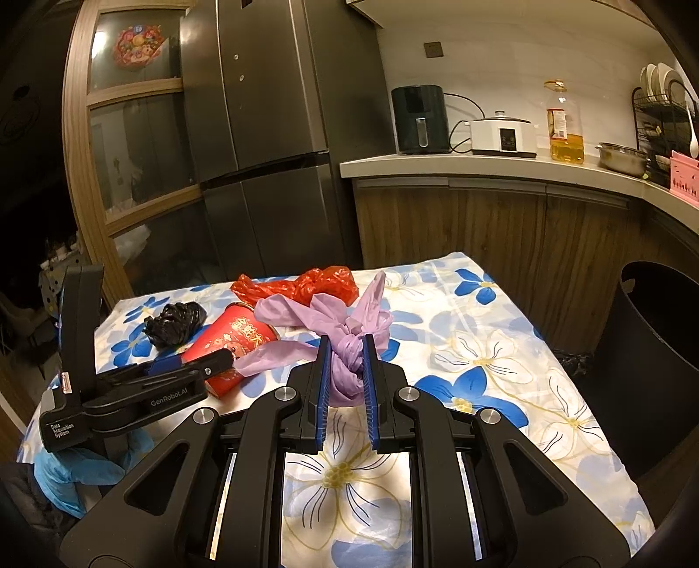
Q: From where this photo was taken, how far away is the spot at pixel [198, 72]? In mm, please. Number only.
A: 745
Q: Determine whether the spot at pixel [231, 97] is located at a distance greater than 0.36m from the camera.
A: Yes.
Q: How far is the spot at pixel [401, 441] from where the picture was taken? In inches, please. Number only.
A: 2.4
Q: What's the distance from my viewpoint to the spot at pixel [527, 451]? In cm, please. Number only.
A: 4.5
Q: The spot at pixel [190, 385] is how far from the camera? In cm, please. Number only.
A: 14.0
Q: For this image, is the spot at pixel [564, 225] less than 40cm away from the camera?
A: No.
